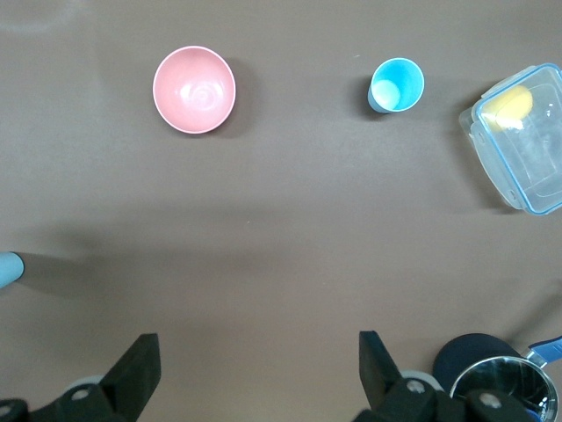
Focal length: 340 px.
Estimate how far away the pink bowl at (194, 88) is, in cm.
53.1
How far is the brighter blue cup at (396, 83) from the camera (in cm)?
52.9
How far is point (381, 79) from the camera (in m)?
0.560
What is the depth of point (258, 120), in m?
0.583
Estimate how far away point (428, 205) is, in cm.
58.9
